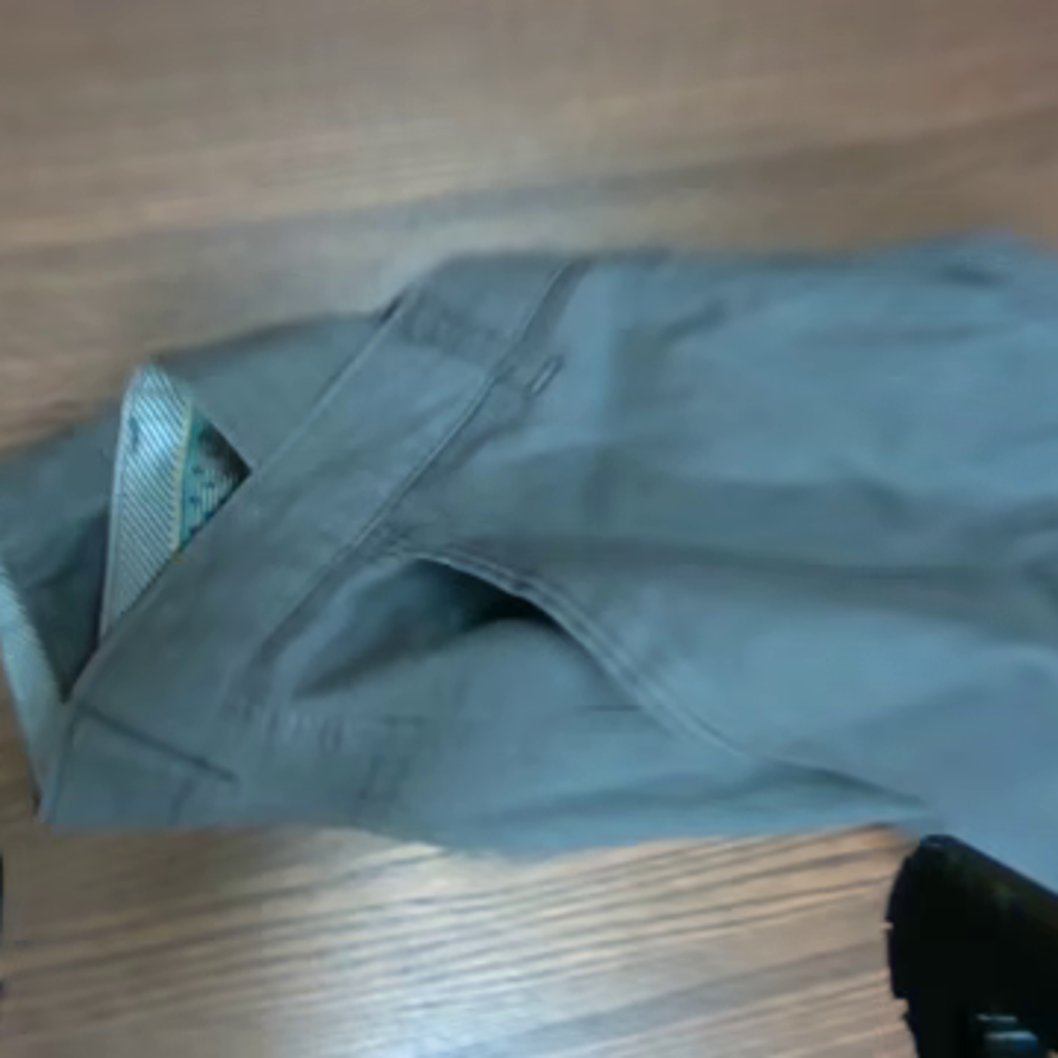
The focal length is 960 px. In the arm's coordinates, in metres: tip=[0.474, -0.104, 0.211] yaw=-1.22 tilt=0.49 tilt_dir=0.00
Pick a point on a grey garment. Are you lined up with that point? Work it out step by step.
Grey garment: pixel (715, 545)
Going straight down, the gripper lands at: (332, 641)
Error right in the image ≈ 0.126 m
Error up in the image ≈ 0.030 m
Image right, in the arm's axes = (cos(yaw), sin(yaw)) = (cos(-1.22), sin(-1.22)) = (0.344, -0.939)
Image up, in the arm's axes = (-sin(yaw), cos(yaw)) = (0.939, 0.344)
Move = error right × image right + error up × image up = 0.126 × (0.344, -0.939) + 0.030 × (0.939, 0.344) = (0.072, -0.108) m
Goal = tip + move = (0.474, -0.104) + (0.072, -0.108) = (0.546, -0.212) m
Length of the move = √(0.072² + (-0.108)²) = 0.130 m
Lined up (within 0.02 m)? 0.130 ≥ 0.02, so no
